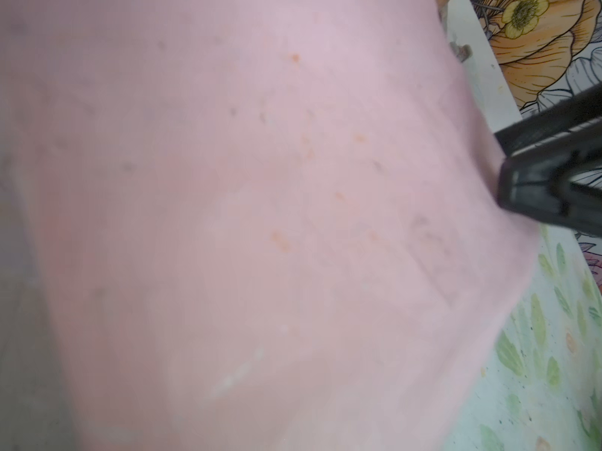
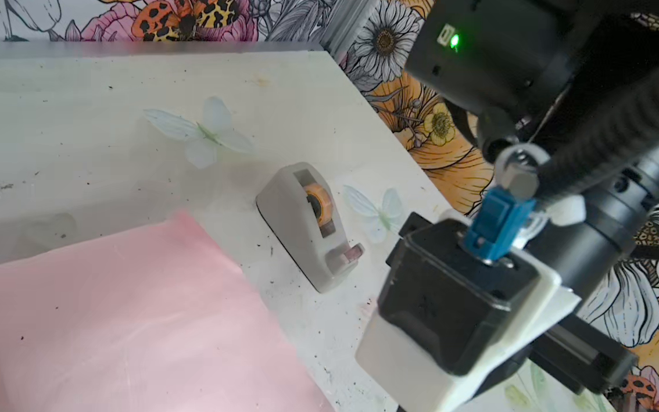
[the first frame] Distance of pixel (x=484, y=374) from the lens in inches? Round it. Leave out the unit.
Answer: 8
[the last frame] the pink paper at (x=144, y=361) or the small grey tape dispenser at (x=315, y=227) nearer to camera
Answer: pink paper
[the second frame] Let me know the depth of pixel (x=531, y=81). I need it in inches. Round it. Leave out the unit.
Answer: 7
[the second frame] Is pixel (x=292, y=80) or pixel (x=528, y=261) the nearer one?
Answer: pixel (x=528, y=261)
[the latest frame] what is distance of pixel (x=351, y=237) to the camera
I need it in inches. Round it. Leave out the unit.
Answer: 18
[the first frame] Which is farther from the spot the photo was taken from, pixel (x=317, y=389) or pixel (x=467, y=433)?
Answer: pixel (x=467, y=433)
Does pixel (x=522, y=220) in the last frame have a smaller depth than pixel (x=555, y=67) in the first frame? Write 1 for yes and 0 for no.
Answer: 1
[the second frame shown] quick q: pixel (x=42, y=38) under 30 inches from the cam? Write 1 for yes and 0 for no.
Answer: 1
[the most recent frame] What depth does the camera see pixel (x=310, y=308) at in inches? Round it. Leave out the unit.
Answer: 15
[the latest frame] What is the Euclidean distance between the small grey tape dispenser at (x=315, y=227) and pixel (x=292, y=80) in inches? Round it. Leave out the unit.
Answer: 11
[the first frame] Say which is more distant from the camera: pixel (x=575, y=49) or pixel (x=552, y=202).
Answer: pixel (x=575, y=49)
